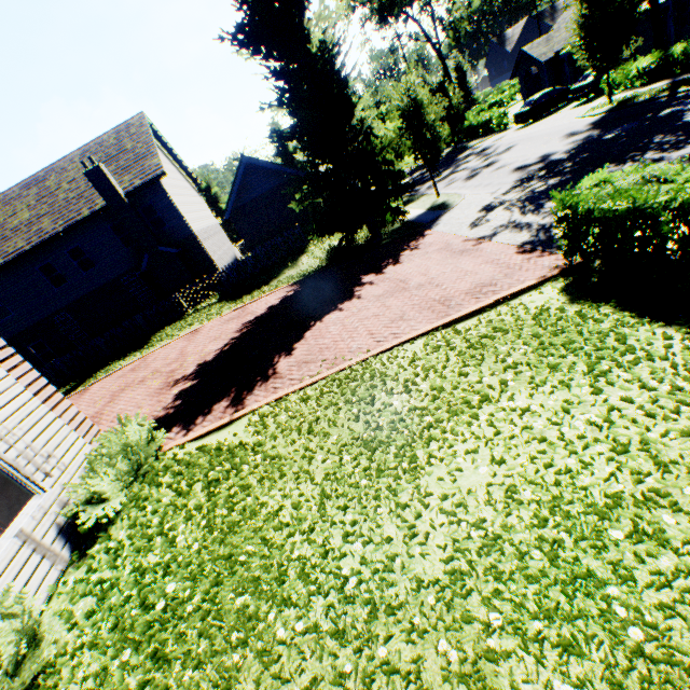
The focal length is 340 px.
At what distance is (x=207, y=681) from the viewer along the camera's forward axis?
2922mm

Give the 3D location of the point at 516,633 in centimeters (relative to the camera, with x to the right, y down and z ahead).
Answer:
(137, 229, 274)

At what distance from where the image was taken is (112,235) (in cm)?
2066

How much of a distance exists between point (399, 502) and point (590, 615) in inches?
76.1

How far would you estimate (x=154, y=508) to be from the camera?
4914 mm

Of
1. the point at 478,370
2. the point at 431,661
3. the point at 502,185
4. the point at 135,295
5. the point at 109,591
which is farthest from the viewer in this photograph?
the point at 135,295

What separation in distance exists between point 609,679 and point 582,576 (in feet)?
2.19

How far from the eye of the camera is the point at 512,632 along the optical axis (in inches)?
108

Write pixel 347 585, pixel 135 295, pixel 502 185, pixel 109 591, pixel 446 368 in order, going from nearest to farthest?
pixel 347 585, pixel 109 591, pixel 446 368, pixel 502 185, pixel 135 295

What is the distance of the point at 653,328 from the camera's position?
5.21m

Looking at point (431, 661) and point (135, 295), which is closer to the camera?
point (431, 661)

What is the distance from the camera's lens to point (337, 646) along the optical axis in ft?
10.0

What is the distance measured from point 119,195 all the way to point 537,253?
21441 millimetres

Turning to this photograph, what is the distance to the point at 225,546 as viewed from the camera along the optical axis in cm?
420

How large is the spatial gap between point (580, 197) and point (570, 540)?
6.32 metres

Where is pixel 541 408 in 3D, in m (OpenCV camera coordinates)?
(2.66, 0.85, 4.66)

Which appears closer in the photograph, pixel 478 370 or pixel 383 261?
pixel 478 370

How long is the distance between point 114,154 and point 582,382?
27360 mm

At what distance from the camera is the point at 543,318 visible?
21.6 feet

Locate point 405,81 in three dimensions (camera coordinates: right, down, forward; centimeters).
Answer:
(303, -1311, 1716)

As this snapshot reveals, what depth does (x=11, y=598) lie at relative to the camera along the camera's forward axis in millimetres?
4230

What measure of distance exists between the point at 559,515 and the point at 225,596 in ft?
11.5

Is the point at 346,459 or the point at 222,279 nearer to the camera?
the point at 346,459
